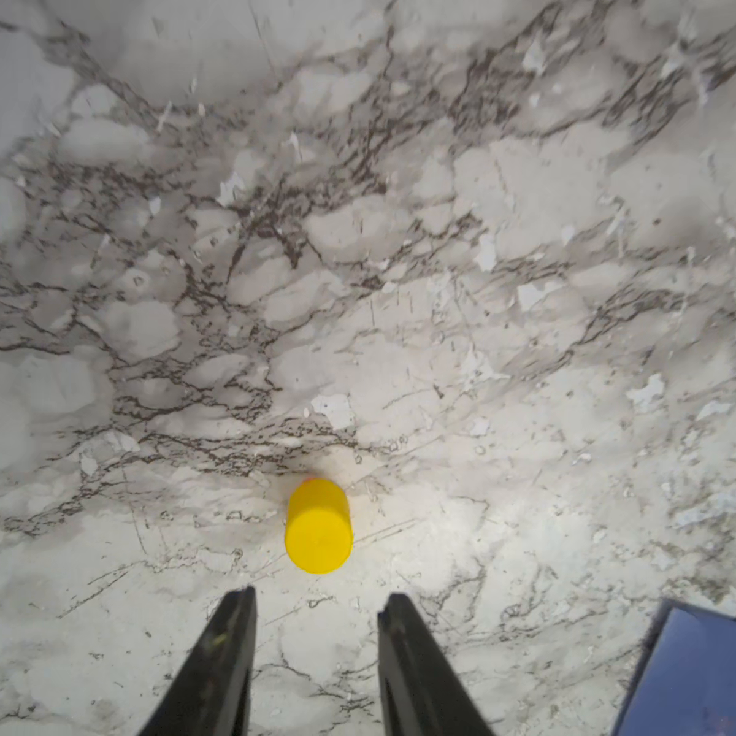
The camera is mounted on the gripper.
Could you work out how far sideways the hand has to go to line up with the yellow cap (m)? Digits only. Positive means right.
+0.003
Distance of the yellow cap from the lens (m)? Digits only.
0.151
